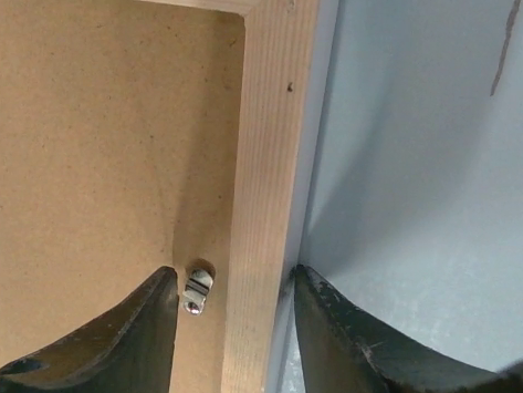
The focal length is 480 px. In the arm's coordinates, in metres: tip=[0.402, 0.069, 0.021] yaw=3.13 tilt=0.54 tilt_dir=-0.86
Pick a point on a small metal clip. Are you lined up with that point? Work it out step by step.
Small metal clip: at (199, 285)
Where the gripper would land: (235, 275)
Error right in the image: about -0.013 m
Error up in the image: about -0.007 m
Image right, in the arm's axes = (cos(yaw), sin(yaw)) = (cos(3.13), sin(3.13)) = (-1.000, 0.012)
Image up, in the arm's axes = (-sin(yaw), cos(yaw)) = (-0.012, -1.000)
Move = error right * image right + error up * image up = -0.013 * (-1.000, 0.012) + (-0.007) * (-0.012, -1.000) = (0.013, 0.007) m
New position = tip + move = (0.402, 0.069) + (0.013, 0.007) = (0.415, 0.076) m
Length of the move = sqrt(0.013^2 + 0.007^2) = 0.015 m
Lined up (within 0.02 m)? 0.015 < 0.02, so yes
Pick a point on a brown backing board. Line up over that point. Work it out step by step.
Brown backing board: at (0, 168)
Where the gripper would land: (235, 275)
Error right in the image: about -0.087 m
Error up in the image: about 0.024 m
Image right, in the arm's axes = (cos(yaw), sin(yaw)) = (cos(3.13), sin(3.13)) = (-1.000, 0.012)
Image up, in the arm's axes = (-sin(yaw), cos(yaw)) = (-0.012, -1.000)
Move = error right * image right + error up * image up = -0.087 * (-1.000, 0.012) + 0.024 * (-0.012, -1.000) = (0.087, -0.025) m
New position = tip + move = (0.402, 0.069) + (0.087, -0.025) = (0.489, 0.044) m
Length of the move = sqrt(0.087^2 + (-0.025)^2) = 0.091 m
Lined up before moving (within 0.02 m)? 0.091 >= 0.02, so no
